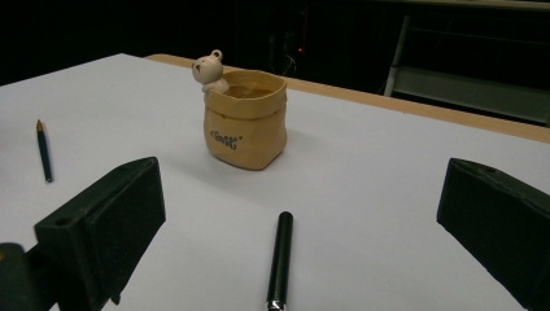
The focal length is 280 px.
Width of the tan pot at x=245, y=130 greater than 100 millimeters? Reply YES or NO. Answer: NO.
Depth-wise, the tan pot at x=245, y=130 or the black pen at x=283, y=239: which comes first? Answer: The black pen.
